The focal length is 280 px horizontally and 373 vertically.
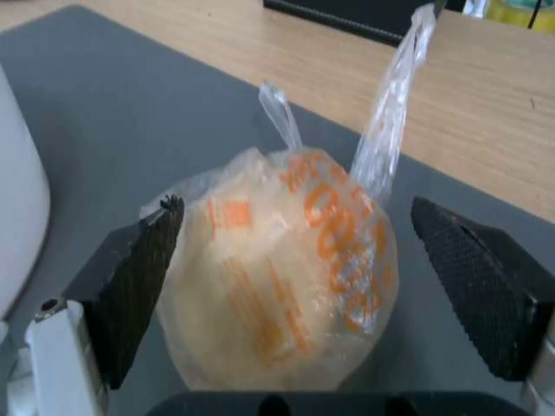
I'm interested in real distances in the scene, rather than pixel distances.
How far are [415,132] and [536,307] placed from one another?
0.513 ft

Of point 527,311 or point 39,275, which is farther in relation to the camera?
point 39,275

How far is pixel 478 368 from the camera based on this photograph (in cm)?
12.1

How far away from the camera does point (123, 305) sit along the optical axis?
81 mm

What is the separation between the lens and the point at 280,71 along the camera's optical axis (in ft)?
0.84

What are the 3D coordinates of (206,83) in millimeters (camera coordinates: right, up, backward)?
(-63, 82, -245)

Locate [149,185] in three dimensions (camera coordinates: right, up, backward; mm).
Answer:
(-84, 11, -182)

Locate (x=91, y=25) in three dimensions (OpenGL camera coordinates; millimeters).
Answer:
(-210, 154, -313)

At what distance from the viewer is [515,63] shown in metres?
0.26

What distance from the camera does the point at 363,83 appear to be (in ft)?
0.80

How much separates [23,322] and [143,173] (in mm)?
85

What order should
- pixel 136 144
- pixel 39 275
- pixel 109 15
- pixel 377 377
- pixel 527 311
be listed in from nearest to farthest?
pixel 527 311 → pixel 377 377 → pixel 39 275 → pixel 136 144 → pixel 109 15

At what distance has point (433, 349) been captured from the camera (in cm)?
12.6

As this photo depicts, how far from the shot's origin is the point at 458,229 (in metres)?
0.10

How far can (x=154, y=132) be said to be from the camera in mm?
210

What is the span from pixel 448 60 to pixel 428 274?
193 mm

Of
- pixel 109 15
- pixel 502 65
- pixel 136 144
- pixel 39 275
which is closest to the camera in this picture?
pixel 39 275

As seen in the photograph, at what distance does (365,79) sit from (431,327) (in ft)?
0.56

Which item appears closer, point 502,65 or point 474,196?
point 474,196

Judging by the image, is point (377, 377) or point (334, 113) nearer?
point (377, 377)

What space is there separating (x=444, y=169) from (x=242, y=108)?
0.15 meters

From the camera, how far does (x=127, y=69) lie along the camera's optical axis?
26.0 cm

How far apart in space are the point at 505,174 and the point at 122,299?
8.67 inches
